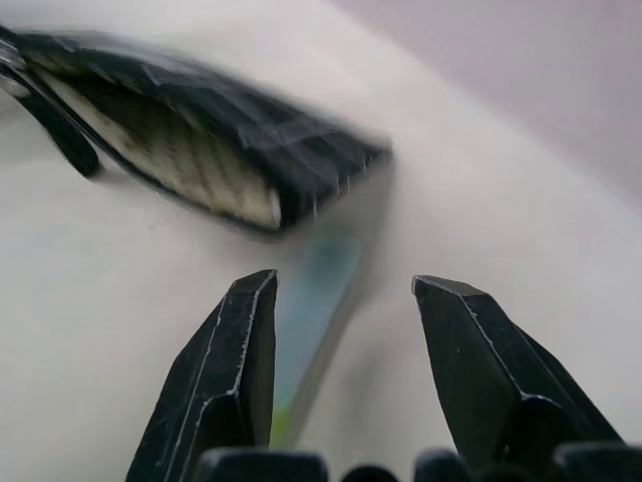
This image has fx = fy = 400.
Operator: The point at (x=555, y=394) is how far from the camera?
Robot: Maybe 2.4 inches.
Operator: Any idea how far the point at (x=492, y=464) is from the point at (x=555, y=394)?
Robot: I'd say 0.6 inches.
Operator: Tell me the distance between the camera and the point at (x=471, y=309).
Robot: Around 2.9 inches.
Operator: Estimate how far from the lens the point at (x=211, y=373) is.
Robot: The camera is 2.4 inches from the point at (x=211, y=373).
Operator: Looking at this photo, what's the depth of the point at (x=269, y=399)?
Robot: 3.0 inches from the camera.
